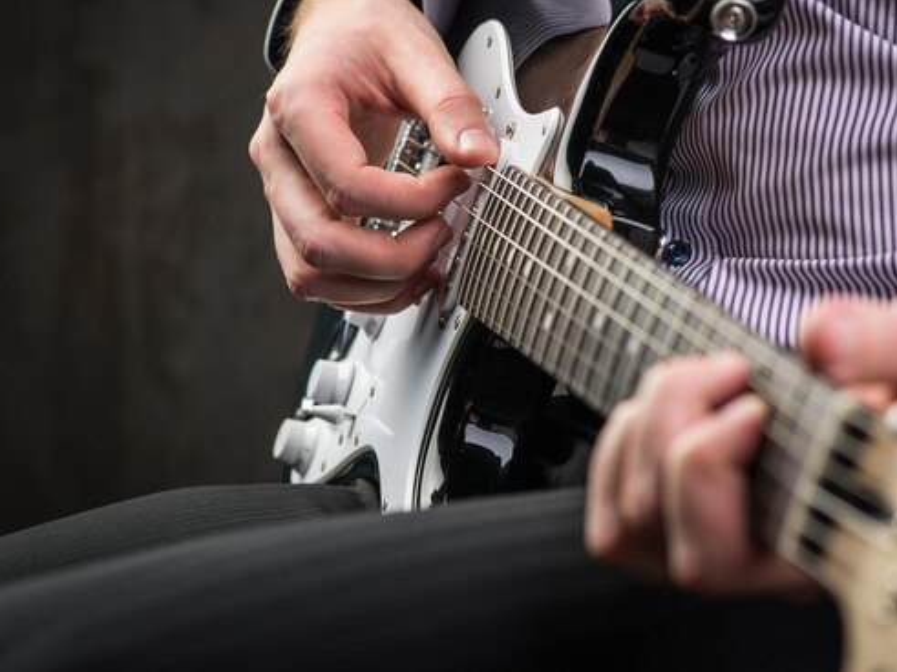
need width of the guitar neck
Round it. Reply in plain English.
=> About 6 cm.
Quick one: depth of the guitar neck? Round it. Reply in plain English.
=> 68 cm from the camera.
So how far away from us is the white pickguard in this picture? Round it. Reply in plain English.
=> Close to 96 cm.
